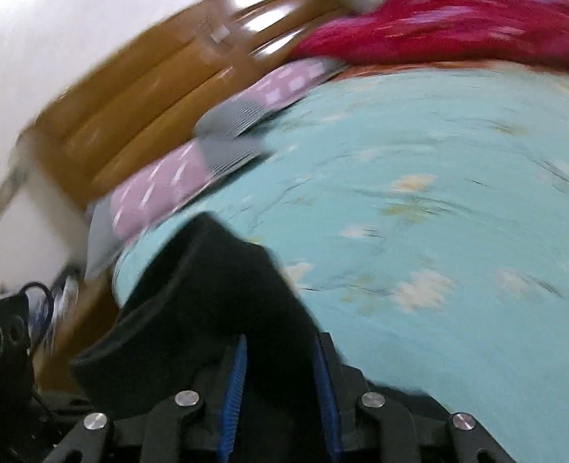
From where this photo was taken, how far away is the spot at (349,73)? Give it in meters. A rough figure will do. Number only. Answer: 1.04
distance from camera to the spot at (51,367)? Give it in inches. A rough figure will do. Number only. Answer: 31
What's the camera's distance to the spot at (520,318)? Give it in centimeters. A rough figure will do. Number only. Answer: 22
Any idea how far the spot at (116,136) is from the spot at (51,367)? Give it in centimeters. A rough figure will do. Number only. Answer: 93
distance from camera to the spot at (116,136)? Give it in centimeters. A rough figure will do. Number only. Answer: 110
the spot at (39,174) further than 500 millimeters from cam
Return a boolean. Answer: true
